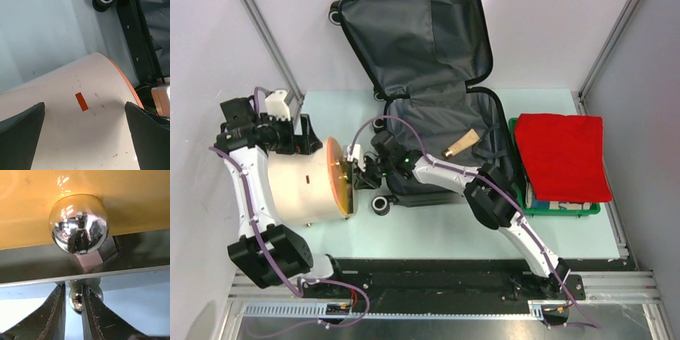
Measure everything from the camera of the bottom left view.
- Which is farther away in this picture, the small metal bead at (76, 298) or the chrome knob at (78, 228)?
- The small metal bead
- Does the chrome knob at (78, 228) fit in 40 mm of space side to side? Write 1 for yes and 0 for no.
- 1
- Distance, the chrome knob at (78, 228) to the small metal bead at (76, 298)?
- 65 mm
